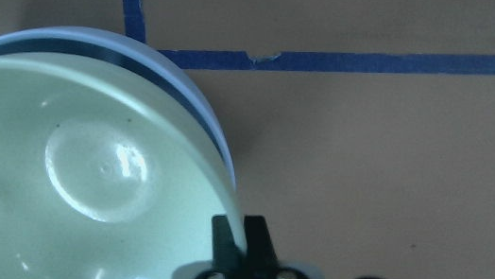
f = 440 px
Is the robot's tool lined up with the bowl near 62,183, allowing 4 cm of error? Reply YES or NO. NO
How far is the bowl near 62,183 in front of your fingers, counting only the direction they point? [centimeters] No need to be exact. Around 5 cm forward.
